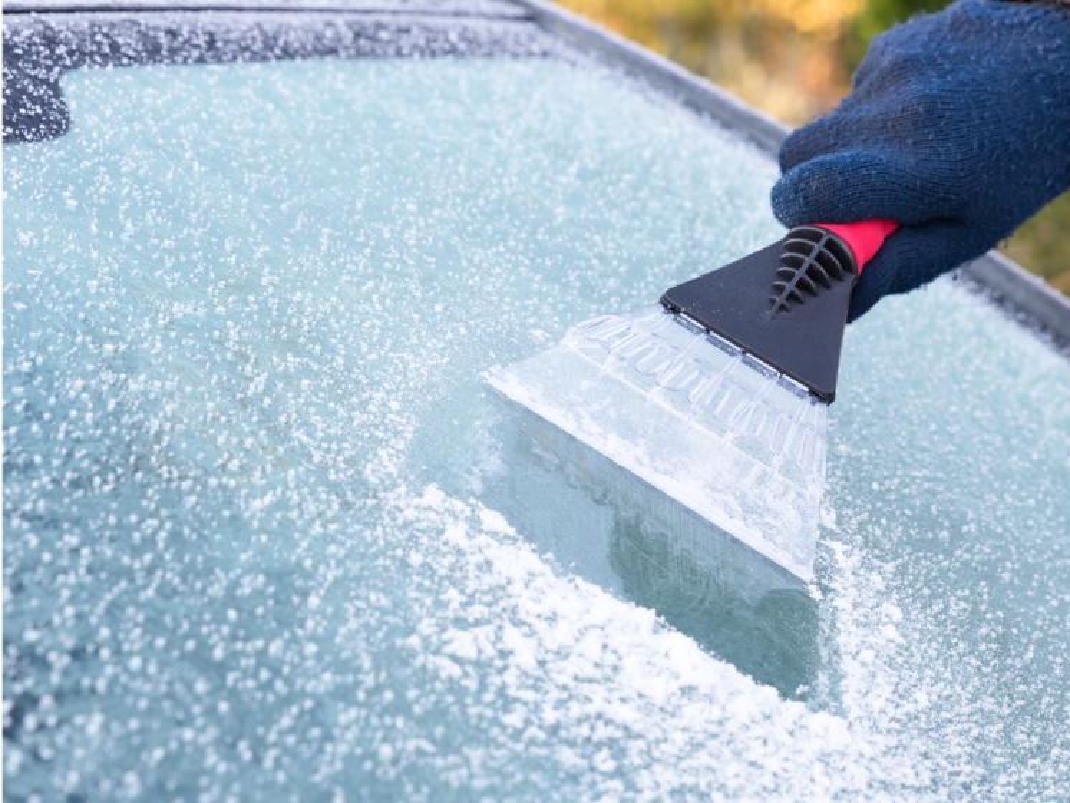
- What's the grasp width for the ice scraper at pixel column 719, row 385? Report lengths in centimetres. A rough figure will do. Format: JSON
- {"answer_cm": 11}
